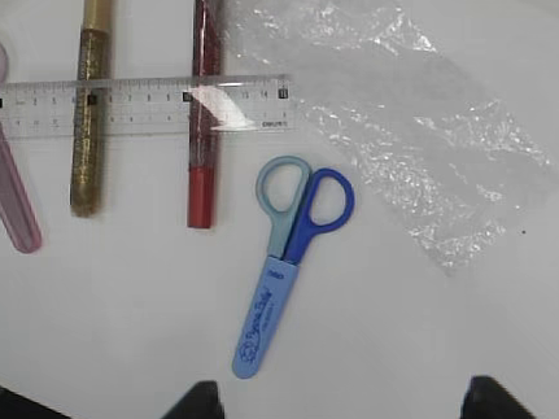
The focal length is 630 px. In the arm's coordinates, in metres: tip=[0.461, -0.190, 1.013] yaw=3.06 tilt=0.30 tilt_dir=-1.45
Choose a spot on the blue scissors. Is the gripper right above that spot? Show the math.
Blue scissors: pixel (296, 236)
Going straight down, the gripper lands at: (356, 255)
Error right in the picture ≈ -0.032 m
Error up in the picture ≈ 0.010 m
Picture right, in the arm's axes = (cos(yaw), sin(yaw)) = (cos(3.06), sin(3.06)) = (-0.997, 0.082)
Picture up, in the arm's axes = (-sin(yaw), cos(yaw)) = (-0.082, -0.997)
Move = error right × picture right + error up × picture up = -0.032 × (-0.997, 0.082) + 0.010 × (-0.082, -0.997) = (0.031, -0.013) m
New position = tip + move = (0.461, -0.190) + (0.031, -0.013) = (0.492, -0.203) m
Length of the move = √(0.031² + (-0.013)²) = 0.034 m
Lined up (within 0.02 m)? 0.034 ≥ 0.02, so no
